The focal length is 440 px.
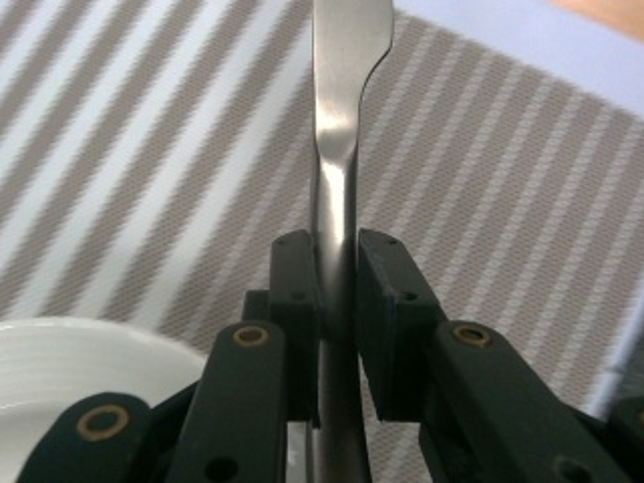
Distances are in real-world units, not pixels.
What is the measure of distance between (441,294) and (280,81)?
107 mm

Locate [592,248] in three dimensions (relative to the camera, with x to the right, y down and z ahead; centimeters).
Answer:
(10.3, 0.3, 17.3)

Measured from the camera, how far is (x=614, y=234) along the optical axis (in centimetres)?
17.4

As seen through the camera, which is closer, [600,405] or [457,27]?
[600,405]

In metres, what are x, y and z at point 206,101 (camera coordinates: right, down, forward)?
(-0.048, -0.058, 0.179)

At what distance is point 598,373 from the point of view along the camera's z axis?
0.546ft

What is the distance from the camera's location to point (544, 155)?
0.178 meters

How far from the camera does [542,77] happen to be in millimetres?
183

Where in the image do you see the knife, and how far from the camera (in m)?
[341, 151], 0.109 m

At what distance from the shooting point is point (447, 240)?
0.171m

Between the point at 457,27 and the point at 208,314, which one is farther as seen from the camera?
the point at 457,27

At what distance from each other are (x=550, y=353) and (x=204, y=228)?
0.456 feet

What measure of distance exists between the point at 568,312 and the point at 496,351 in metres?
0.120

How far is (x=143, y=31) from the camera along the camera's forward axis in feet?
0.601

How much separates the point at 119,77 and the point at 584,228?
19.8 centimetres

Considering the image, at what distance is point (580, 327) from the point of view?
169 millimetres

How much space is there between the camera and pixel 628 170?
0.178m

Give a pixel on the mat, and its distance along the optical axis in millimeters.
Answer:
(117, 172), 174 millimeters
